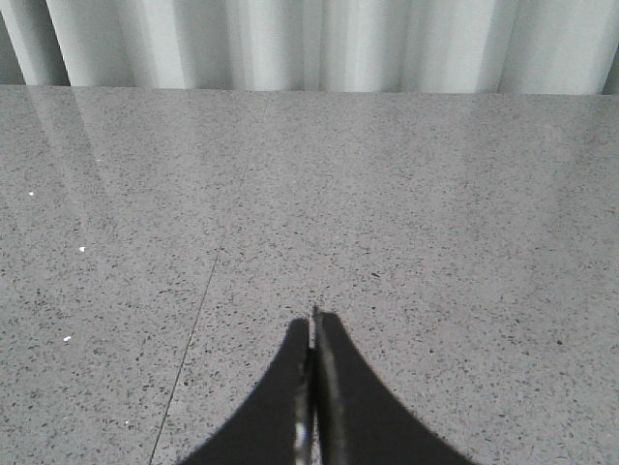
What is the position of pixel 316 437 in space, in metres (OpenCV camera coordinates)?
(0.005, 0.097, 0.214)

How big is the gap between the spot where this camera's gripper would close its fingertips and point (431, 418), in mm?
181

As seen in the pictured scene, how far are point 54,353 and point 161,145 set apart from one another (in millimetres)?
273

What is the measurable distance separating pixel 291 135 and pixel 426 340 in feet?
1.001

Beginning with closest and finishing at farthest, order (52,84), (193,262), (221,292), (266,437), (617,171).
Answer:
1. (266,437)
2. (221,292)
3. (193,262)
4. (617,171)
5. (52,84)

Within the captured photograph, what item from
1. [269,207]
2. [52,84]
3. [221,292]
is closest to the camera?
[221,292]

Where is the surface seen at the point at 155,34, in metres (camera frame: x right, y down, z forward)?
(-0.196, -0.241, 0.621)

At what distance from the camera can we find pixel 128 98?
2.050 ft

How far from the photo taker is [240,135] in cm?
54.1

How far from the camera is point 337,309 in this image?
330mm

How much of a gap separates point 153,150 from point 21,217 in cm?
14.6

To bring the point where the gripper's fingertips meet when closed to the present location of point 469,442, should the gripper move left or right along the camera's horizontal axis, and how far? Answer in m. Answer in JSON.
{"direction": "right", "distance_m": 0.084}

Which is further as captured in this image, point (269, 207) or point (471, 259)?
point (269, 207)

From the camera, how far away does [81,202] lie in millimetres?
435

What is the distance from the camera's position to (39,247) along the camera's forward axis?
38.5cm

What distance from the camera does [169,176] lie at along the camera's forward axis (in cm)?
47.1

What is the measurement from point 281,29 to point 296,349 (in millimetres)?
578

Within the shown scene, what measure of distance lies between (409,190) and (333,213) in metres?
0.082

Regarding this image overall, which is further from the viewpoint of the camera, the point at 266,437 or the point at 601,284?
the point at 601,284

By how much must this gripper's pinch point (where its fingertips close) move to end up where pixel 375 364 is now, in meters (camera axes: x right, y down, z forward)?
(0.040, 0.056, 0.177)

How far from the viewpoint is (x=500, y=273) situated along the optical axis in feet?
1.173

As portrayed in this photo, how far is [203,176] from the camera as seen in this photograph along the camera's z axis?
471 mm

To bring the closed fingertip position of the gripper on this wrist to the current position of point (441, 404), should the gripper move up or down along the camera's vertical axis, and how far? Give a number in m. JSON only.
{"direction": "down", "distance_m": 0.072}

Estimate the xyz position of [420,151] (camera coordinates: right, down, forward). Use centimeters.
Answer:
(12.1, -7.4, 50.8)

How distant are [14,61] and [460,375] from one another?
71.4 centimetres

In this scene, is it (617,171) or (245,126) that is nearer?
(617,171)

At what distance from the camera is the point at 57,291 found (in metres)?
0.346
